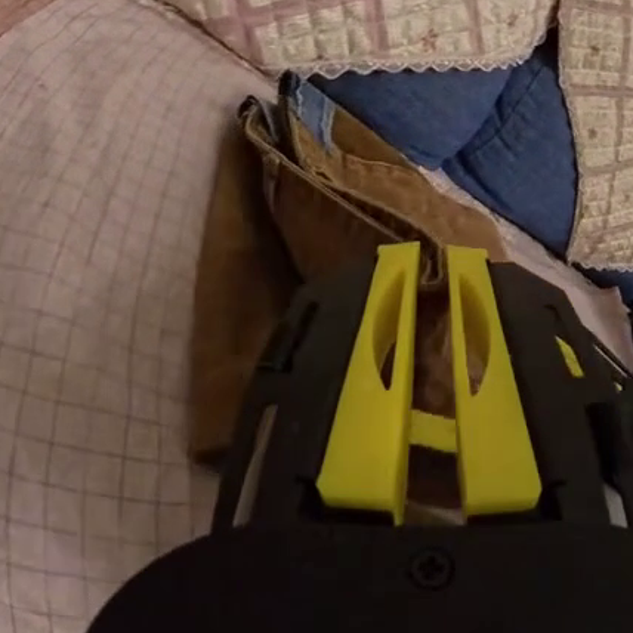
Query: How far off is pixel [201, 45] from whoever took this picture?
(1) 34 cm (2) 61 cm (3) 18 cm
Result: (2) 61 cm
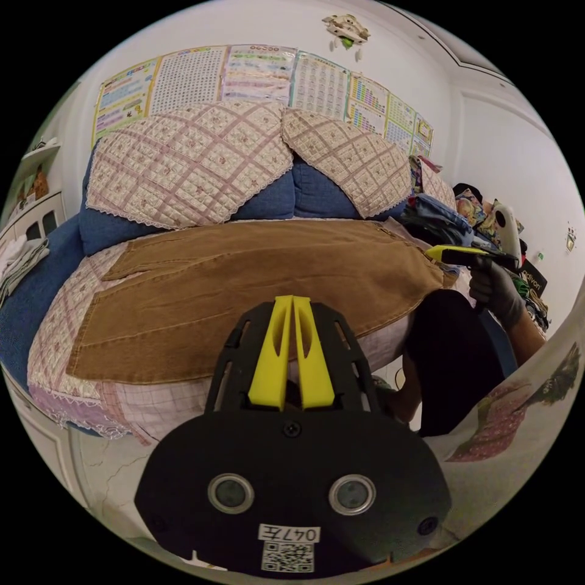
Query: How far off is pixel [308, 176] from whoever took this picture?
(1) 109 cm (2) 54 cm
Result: (1) 109 cm
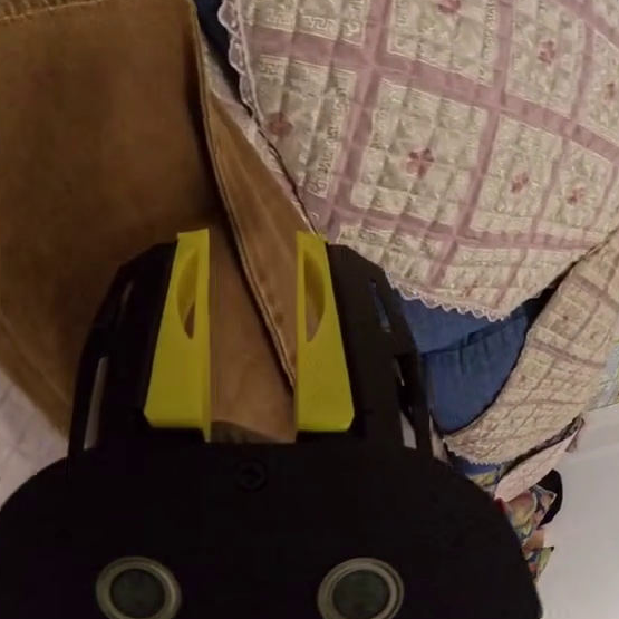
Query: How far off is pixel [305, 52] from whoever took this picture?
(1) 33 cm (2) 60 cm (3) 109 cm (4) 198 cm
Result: (1) 33 cm
